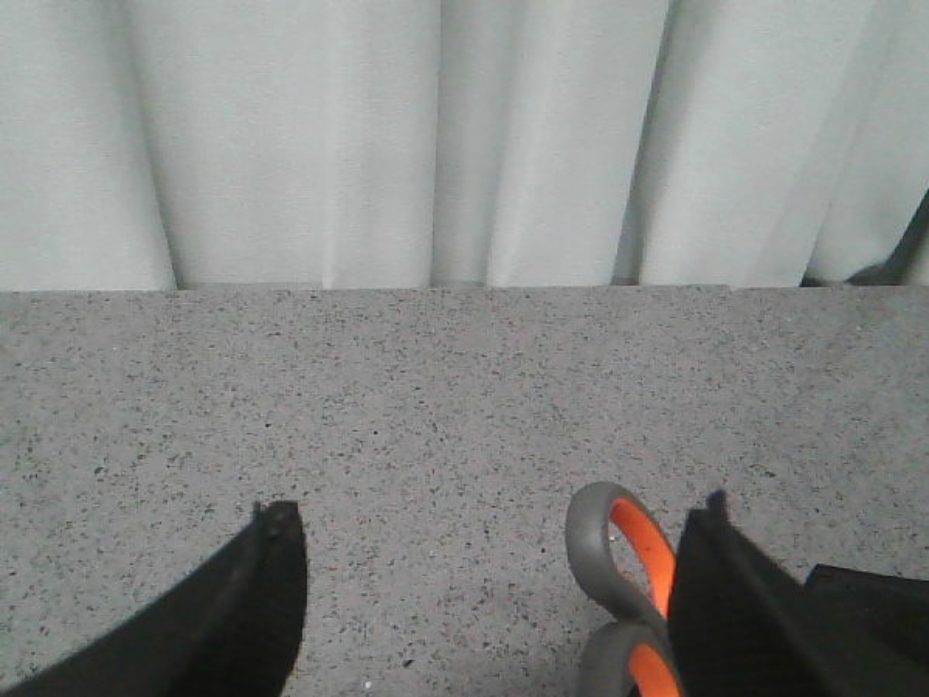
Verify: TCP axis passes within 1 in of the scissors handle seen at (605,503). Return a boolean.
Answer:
false
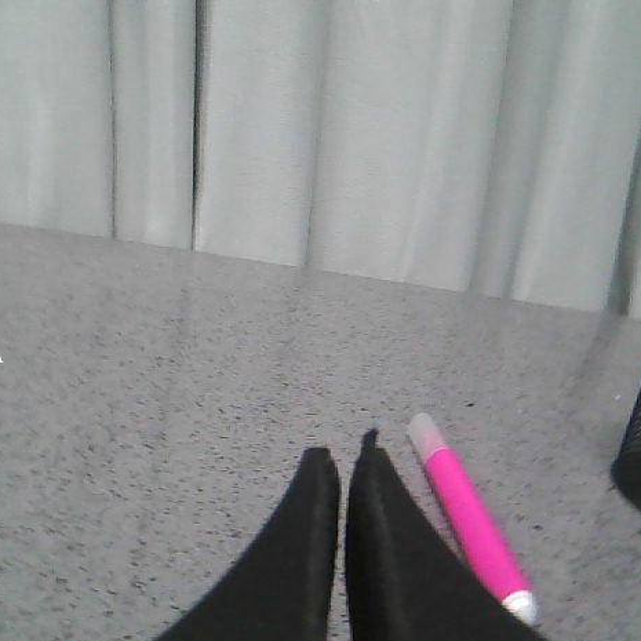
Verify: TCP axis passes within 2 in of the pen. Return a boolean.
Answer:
false
